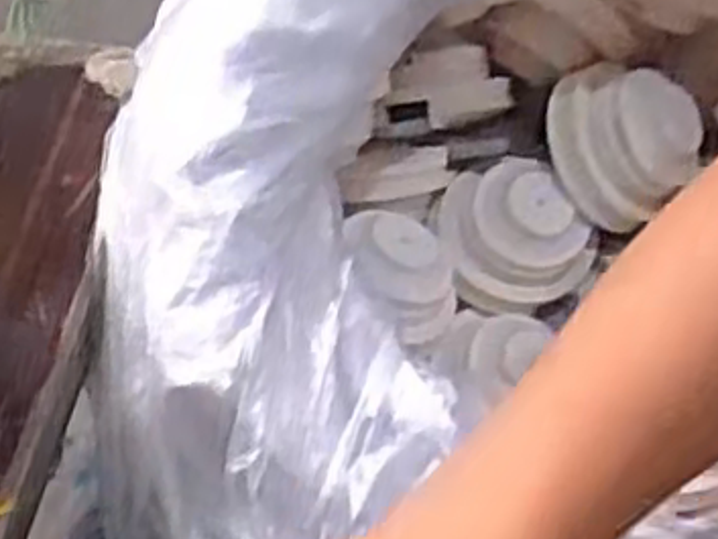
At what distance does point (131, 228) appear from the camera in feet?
1.805

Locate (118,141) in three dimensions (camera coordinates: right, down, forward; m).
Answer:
(-0.109, -0.059, 0.565)

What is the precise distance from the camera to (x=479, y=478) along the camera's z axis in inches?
13.41

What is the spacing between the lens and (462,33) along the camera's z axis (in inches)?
27.31

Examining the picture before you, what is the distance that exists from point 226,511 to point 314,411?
6.8 centimetres

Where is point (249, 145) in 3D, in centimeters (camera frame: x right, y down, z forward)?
(-4.7, -5.2, 53.0)

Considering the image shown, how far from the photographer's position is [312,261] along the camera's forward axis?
545mm

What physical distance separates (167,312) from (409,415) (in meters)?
0.111

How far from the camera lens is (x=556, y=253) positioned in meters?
0.673

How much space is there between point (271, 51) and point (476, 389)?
7.38 inches

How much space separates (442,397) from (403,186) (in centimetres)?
17.7

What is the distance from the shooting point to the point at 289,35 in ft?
1.764

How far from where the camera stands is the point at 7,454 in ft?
1.615

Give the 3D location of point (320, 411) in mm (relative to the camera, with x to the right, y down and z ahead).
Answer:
(-16, 60, 531)

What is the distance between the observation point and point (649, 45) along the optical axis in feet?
2.322

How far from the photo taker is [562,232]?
26.39 inches
